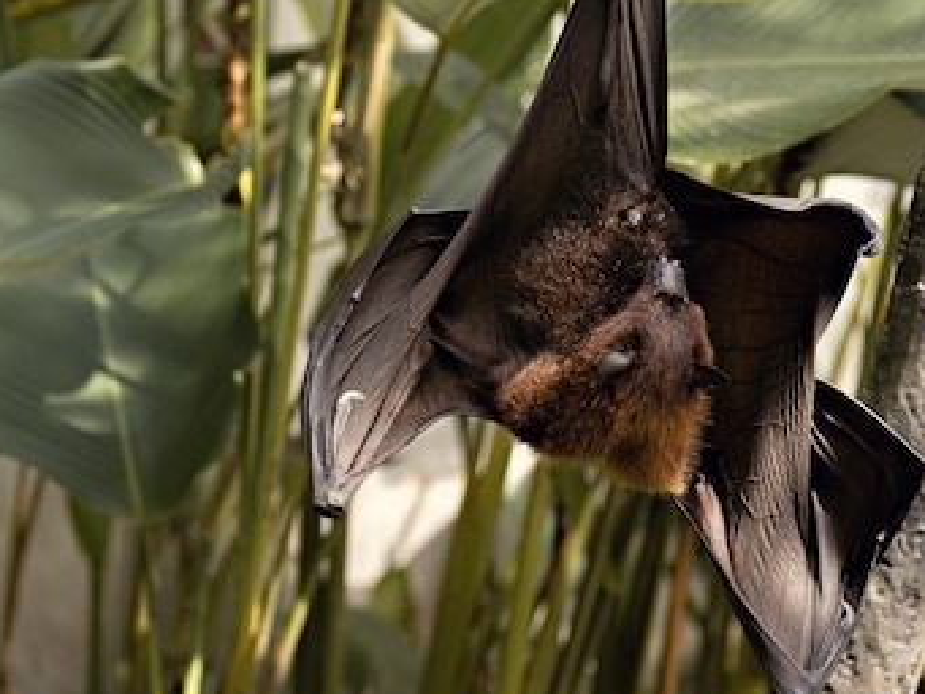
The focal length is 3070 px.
the broad green leaf near (904, 47) observed depth = 2.20 m.
the flying fox bat distance from lens = 1.55 m.
pixel (546, 169) observed depth = 1.61 m.
estimated depth of pixel (817, 264) = 1.60 m.
range delta pixel (804, 60) minus pixel (804, 584) = 0.60 m.
